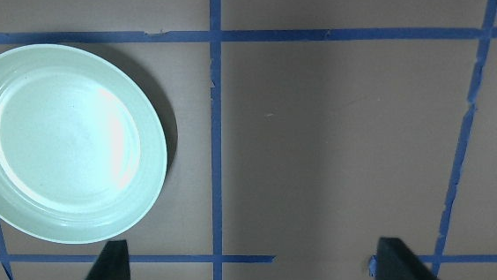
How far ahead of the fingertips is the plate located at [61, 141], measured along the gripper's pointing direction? Roughly 24.0 cm.
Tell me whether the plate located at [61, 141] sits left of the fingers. Yes
